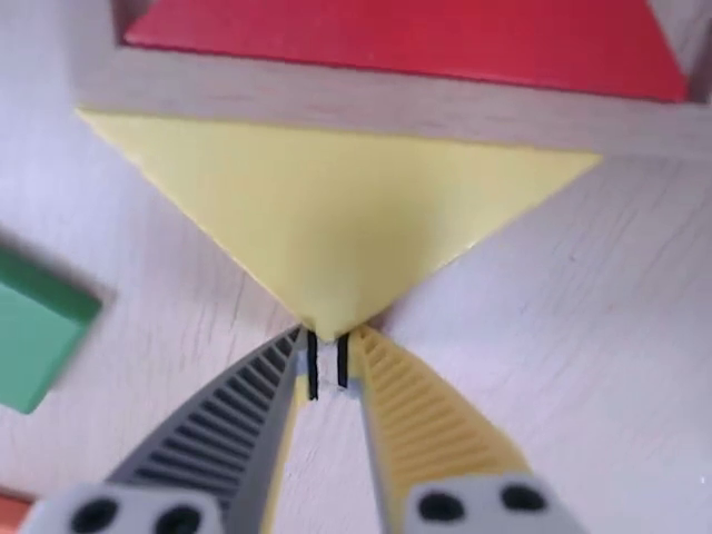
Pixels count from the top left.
Is the yellow triangle seen at column 335, row 213 at less than 50 millimetres from the camera? Write 1 for yes and 0 for no.
0
Say the depth of the red triangle seen at column 412, row 38. Give it in mm.
97 millimetres
distance camera the point at column 203, row 52
Give it in mm.
99 millimetres
How far back from the lens is the point at column 511, row 165? Give it in mm.
108 millimetres
which one is more distant the point at column 95, row 496 or the point at column 209, row 404
The point at column 209, row 404
what is distance of the point at column 241, row 25 to the camera
Give it in mm.
97 millimetres
How far into the scene is the point at column 177, row 95, counting from the camera? Give it in mm.
102 millimetres
What's the distance from my viewpoint to the point at column 435, row 354? Give it in mm.
136 millimetres
